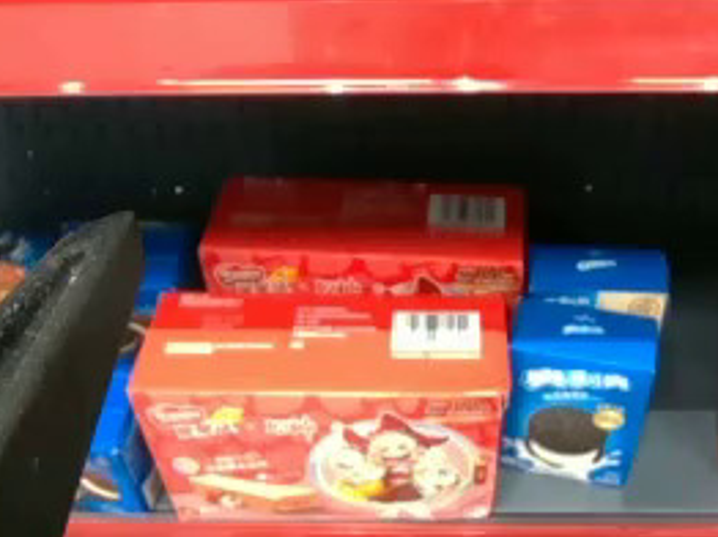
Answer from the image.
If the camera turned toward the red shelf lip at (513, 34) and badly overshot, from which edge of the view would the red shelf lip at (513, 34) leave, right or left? left
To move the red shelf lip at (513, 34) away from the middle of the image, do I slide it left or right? right
